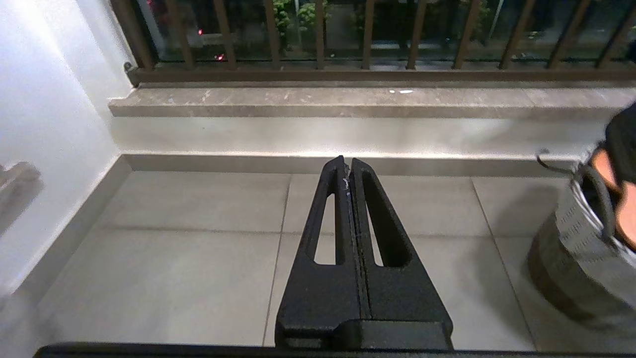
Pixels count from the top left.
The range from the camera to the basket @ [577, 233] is 58 cm.
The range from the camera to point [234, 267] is 85 cm.
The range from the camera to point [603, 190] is 54 cm.
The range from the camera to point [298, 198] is 101 cm.
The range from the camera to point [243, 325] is 75 cm.
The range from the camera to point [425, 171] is 104 cm.
